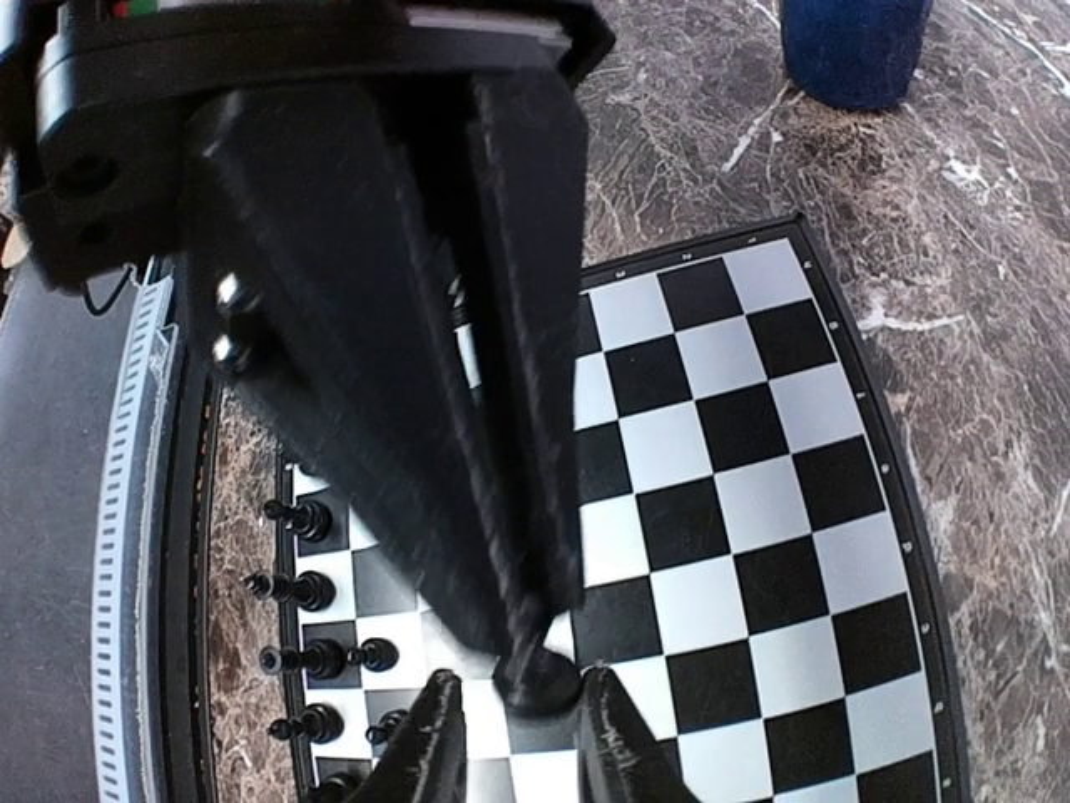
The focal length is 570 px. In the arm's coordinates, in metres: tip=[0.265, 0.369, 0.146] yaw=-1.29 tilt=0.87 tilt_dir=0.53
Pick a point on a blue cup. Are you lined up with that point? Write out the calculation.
Blue cup: at (851, 42)
Where the gripper would land if lowered straight down: (616, 656)
Error right in the picture: about 0.155 m
Error up in the picture: about 0.268 m
Picture right, in the arm's axes = (cos(yaw), sin(yaw)) = (cos(-1.29), sin(-1.29)) = (0.277, -0.961)
Picture up, in the arm's axes = (-sin(yaw), cos(yaw)) = (0.961, 0.277)
Move = error right * picture right + error up * picture up = 0.155 * (0.277, -0.961) + 0.268 * (0.961, 0.277) = (0.300, -0.075) m
New position = tip + move = (0.265, 0.369) + (0.300, -0.075) = (0.565, 0.294) m
Distance to move = sqrt(0.300^2 + (-0.075)^2) = 0.309 m
Lined up (within 0.02 m)? 0.309 >= 0.02, so no
